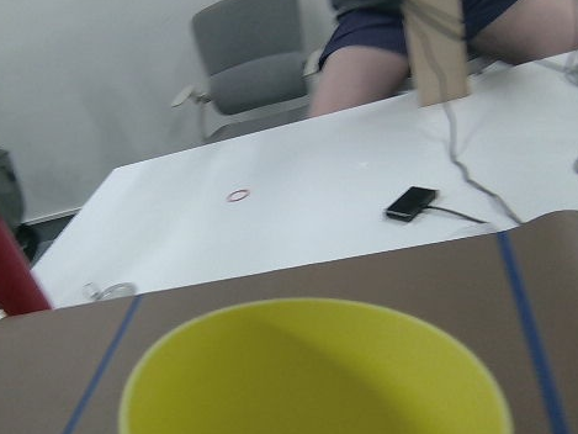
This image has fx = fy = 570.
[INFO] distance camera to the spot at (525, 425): 0.395 m
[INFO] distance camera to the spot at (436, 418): 0.133 m
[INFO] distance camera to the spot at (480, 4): 1.087 m
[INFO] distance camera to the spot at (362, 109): 1.036 m
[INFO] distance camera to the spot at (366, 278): 0.602 m
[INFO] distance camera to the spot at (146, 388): 0.118 m
